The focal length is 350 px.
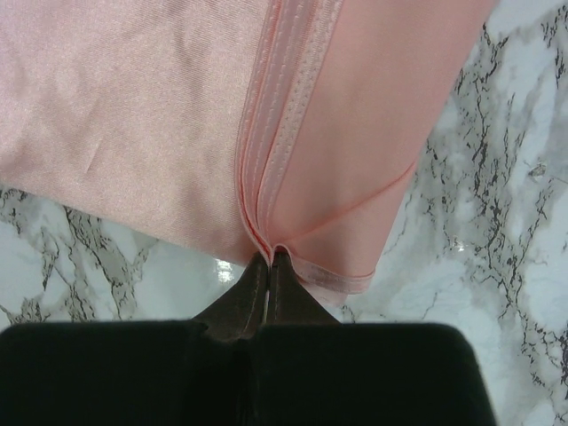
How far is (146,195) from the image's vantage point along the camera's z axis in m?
0.14

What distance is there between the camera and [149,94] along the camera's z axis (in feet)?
0.42

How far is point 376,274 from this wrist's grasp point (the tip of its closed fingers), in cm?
5.0

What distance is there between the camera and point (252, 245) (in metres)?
0.15

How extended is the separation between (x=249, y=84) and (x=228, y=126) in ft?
0.06

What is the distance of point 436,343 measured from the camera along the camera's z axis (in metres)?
0.03

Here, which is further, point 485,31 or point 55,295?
point 55,295

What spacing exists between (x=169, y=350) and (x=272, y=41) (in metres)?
0.12

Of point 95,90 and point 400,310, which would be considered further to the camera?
point 400,310

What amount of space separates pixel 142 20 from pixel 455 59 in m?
0.11

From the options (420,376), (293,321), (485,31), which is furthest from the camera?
(485,31)

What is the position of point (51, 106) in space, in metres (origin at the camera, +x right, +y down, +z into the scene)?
(-0.089, -0.041, 0.130)

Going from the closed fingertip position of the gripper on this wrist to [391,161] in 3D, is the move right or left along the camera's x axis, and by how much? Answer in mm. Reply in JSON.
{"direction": "right", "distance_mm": 47}

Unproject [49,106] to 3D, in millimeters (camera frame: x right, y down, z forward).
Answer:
(-90, -41, 130)

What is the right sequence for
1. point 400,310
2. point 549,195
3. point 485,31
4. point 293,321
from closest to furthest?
point 293,321
point 485,31
point 549,195
point 400,310

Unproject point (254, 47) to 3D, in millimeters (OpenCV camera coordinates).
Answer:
(-11, -59, 123)

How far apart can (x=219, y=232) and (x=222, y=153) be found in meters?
0.03

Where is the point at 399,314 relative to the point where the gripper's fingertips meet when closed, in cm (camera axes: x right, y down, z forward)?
(6.1, 2.9, 1.9)

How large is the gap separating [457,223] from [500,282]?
0.04m

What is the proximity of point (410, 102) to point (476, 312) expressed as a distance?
10.7 cm

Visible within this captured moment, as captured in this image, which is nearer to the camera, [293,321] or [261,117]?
[293,321]

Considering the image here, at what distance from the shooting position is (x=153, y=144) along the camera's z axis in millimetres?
136

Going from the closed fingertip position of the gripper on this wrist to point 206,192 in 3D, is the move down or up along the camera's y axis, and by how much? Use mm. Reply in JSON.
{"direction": "up", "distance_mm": 29}

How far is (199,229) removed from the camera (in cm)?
14.7

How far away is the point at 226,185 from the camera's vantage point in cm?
13.9

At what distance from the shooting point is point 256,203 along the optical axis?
0.460ft

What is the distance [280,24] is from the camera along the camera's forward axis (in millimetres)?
120
